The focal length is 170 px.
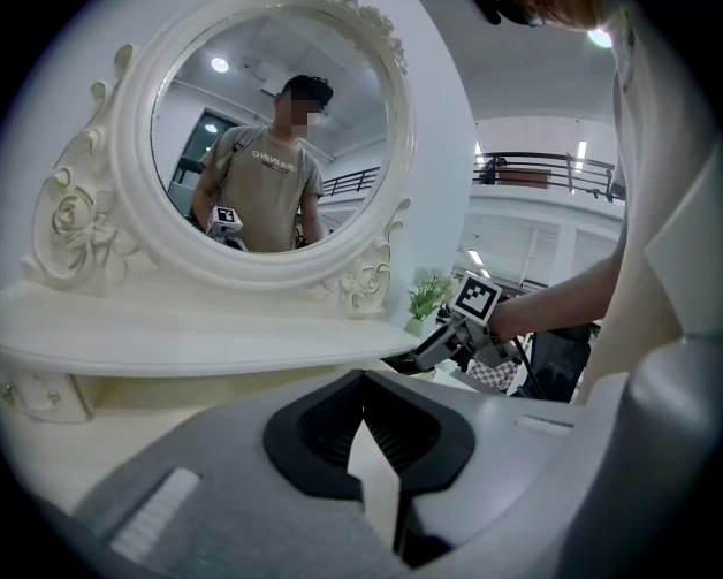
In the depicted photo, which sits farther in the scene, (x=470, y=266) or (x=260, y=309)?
(x=470, y=266)

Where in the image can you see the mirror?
(265, 143)

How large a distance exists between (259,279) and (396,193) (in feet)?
1.117

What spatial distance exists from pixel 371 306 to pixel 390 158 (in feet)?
1.237

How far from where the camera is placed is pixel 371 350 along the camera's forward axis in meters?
0.278

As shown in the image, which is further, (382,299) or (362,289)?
(382,299)

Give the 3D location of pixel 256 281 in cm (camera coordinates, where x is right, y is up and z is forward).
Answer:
(-15.1, 1.1, 22.8)

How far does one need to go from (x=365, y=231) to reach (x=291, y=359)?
265 mm

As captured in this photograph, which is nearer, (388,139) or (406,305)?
(388,139)

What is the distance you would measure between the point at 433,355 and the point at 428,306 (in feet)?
0.631

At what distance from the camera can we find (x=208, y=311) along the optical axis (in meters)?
0.197

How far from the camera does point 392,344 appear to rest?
1.078 feet

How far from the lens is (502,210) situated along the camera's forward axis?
213.3 cm

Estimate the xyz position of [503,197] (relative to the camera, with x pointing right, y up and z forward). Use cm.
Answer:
(221.2, 142.6, 205.0)

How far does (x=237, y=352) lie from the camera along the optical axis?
15.9 cm

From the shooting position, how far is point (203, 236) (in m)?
0.172

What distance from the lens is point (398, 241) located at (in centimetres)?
43.7

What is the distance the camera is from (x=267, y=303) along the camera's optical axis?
0.851ft
